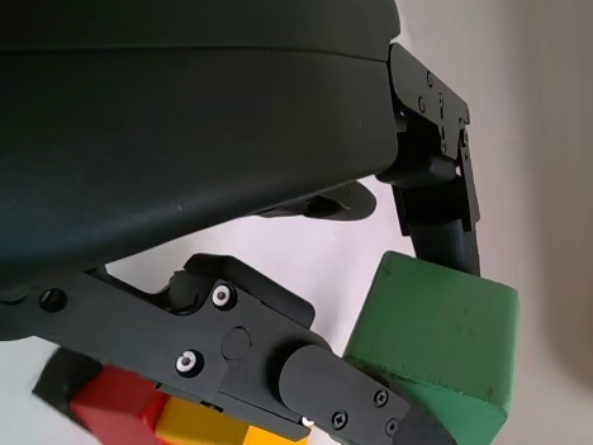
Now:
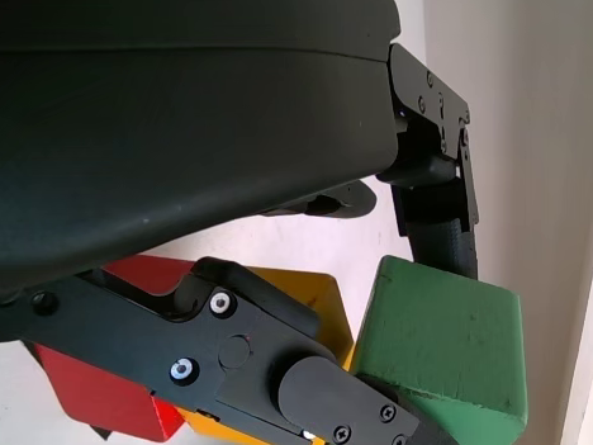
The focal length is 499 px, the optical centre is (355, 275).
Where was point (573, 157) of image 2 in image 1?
[570, 95]
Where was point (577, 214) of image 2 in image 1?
[585, 149]
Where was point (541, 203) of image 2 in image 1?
[547, 144]
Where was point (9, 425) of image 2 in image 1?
out of view
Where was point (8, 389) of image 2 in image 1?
out of view
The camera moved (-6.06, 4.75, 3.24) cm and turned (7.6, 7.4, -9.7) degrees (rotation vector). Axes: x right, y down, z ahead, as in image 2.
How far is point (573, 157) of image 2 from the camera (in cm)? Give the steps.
In image 1: (570, 95)
Lens distortion: small
Corrected for the turn = (570, 95) rotated by (-7.6, -7.4, 9.7) degrees = (511, 203)
Shift in x = 511 - 573 = -62 px
Pixels from centre = 511 - 355 = 156 px
Depth = (focal length × move right - pixels from centre × move ahead) / shift = (499 × (-6.06) - 156 × 3.24) / (-62) = (-3023.94 - 505.44) / (-62) = -3529.38 / (-62) = 56.9 cm
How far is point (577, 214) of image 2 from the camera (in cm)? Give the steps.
In image 1: (585, 149)
Lens distortion: small
Corrected for the turn = (585, 149) rotated by (-7.6, -7.4, 9.7) degrees = (519, 254)
Shift in x = 519 - 577 = -58 px
Pixels from centre = 519 - 355 = 164 px
Depth = (focal length × move right - pixels from centre × move ahead) / shift = (499 × (-6.06) - 164 × 3.24) / (-58) = (-3023.94 - 531.36) / (-58) = -3555.3 / (-58) = 61.3 cm
